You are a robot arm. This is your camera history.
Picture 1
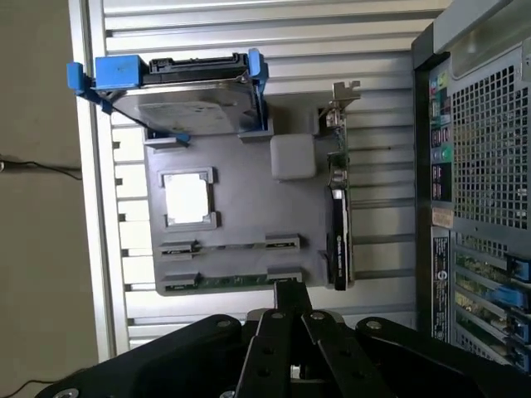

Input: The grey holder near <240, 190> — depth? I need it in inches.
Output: That's 14 inches.
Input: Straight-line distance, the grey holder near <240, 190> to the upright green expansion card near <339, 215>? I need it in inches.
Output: They're about 5 inches apart.
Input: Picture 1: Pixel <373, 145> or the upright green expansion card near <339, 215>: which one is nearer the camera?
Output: The upright green expansion card near <339, 215> is nearer the lens.
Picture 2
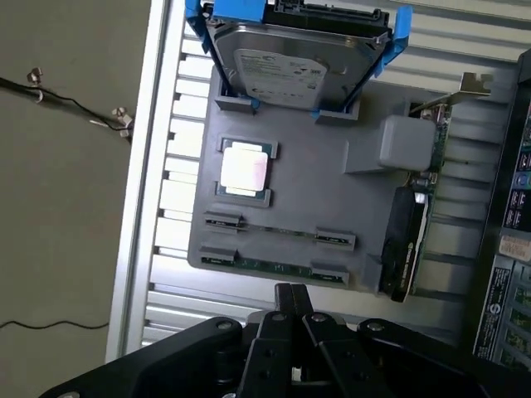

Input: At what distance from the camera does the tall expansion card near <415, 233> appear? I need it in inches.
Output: I'd say 10 inches.
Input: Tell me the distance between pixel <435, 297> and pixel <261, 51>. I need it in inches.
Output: About 12 inches.
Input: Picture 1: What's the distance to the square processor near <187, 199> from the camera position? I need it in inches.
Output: Close to 13 inches.
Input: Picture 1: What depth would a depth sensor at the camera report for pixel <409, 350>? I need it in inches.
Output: Close to 4 inches.
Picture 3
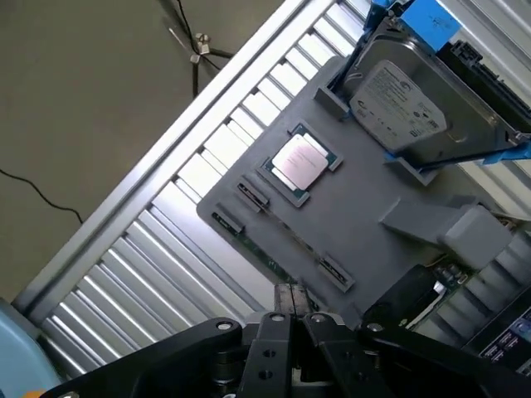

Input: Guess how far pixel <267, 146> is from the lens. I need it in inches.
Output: Pixel <267, 146> sits about 13 inches away.
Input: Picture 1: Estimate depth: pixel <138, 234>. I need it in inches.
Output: Approximately 14 inches.
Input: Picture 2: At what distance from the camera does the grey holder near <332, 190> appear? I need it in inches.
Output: Roughly 13 inches from the viewpoint.
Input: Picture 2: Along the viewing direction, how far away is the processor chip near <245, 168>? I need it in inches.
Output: 12 inches, roughly.
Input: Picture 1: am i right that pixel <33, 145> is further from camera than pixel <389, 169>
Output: Yep.
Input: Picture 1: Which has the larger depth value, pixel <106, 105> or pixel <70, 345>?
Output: That would be pixel <70, 345>.
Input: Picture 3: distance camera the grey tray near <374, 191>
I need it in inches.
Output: Roughly 13 inches.
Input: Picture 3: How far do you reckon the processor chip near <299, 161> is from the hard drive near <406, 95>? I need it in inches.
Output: I get 5 inches.
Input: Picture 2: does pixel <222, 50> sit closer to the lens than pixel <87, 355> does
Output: Yep.
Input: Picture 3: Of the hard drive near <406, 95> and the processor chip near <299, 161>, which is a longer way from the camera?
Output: The processor chip is deeper.
